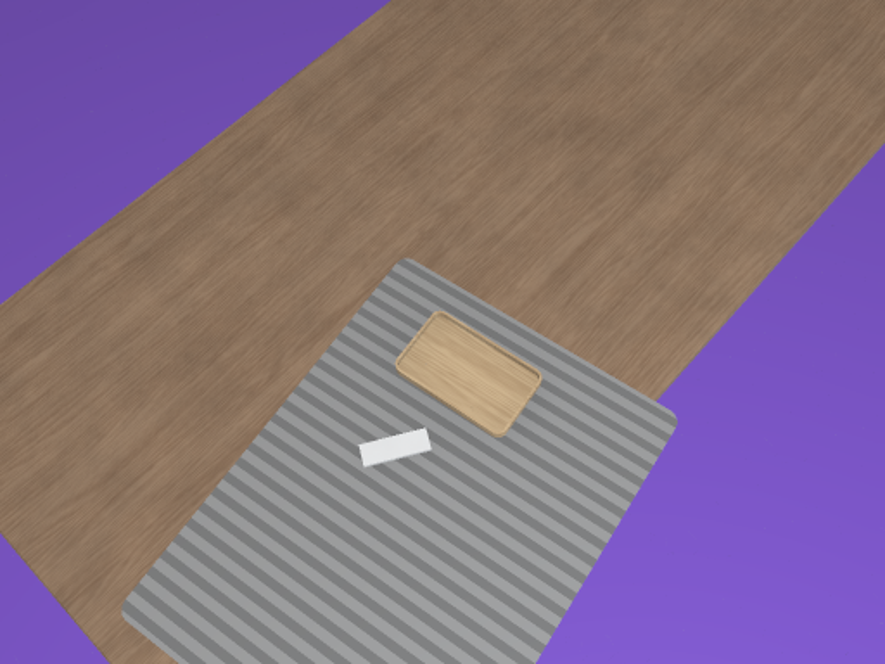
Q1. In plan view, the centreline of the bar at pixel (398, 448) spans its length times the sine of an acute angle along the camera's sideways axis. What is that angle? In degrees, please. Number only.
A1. 78

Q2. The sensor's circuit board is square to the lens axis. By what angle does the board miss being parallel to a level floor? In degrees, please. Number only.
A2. 26

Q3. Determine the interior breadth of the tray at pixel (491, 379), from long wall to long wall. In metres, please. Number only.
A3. 0.076

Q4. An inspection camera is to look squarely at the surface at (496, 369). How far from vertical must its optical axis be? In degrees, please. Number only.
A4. 0

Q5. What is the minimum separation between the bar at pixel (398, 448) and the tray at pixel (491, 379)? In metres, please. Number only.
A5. 0.032

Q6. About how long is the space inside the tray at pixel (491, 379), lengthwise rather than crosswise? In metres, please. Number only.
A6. 0.129

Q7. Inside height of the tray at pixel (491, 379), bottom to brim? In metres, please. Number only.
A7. 0.008

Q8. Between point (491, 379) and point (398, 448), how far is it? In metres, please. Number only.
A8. 0.119

